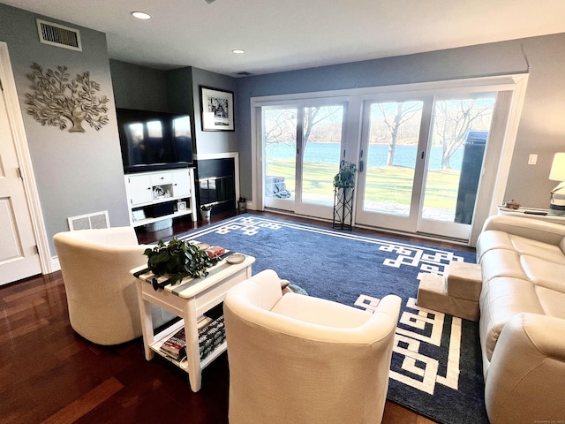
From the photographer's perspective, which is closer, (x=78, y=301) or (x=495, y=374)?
(x=495, y=374)

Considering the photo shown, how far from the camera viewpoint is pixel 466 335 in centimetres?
196

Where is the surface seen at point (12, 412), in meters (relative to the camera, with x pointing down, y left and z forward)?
(1.00, 1.35, 1.41)

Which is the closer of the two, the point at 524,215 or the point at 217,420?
the point at 217,420

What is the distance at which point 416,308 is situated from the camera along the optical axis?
2.27 metres

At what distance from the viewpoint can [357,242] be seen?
3777 millimetres

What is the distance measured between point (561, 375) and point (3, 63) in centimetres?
418

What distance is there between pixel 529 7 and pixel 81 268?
3846 millimetres

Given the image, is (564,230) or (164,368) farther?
(564,230)

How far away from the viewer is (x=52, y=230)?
291 cm

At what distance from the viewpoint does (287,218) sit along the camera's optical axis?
16.3 feet

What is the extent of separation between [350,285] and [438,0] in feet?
8.08

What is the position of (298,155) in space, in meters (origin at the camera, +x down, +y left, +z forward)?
(-0.97, -0.28, 4.87)

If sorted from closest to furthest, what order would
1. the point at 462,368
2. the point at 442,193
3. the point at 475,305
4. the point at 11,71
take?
1. the point at 462,368
2. the point at 475,305
3. the point at 11,71
4. the point at 442,193

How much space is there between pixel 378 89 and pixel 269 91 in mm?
1857

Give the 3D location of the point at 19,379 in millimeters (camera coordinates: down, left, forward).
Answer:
(955, 1499, 1605)

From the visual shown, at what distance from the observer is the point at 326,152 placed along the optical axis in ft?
15.2

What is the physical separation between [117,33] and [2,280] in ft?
8.93

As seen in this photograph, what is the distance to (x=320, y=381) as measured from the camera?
2.99 ft

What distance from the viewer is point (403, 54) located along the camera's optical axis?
143 inches

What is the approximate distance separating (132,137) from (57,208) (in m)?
1.29

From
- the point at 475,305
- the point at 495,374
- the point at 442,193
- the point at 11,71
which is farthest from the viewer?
the point at 442,193

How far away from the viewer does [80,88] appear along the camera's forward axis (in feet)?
9.63
